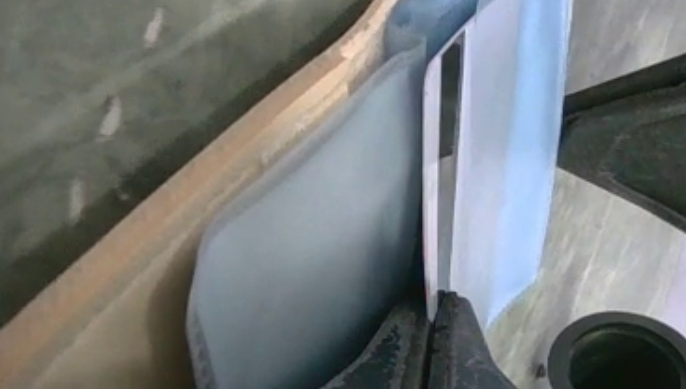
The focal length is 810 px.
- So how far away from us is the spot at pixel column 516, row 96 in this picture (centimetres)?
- 17.7 cm
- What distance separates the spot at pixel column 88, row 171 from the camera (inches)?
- 3.4 in
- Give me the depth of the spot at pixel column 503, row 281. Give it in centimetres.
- 19.5 cm
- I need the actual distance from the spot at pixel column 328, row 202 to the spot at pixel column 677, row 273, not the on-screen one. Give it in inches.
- 28.5 in
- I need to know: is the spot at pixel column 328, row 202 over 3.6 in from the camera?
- Yes
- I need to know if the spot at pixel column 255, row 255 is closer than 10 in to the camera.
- Yes
